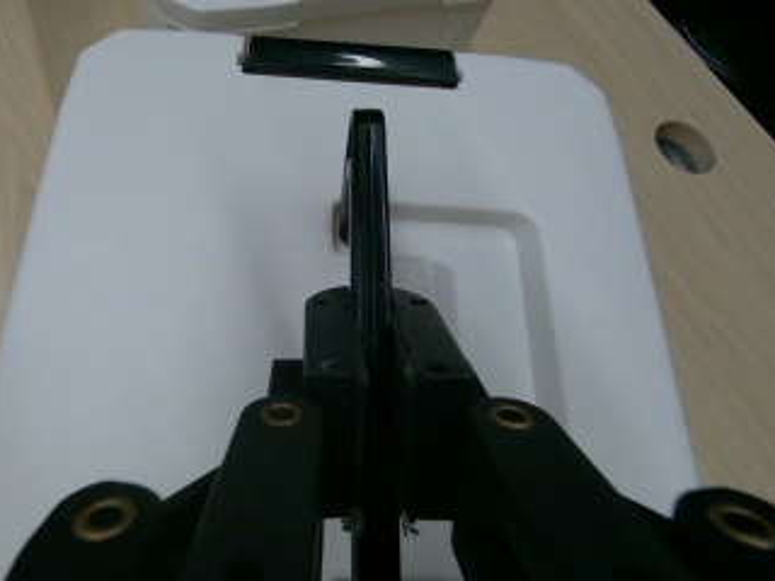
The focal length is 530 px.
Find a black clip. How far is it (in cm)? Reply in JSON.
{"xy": [349, 61], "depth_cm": 14.5}
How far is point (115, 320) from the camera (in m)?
0.11
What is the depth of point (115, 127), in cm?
13.5
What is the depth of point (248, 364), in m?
0.11
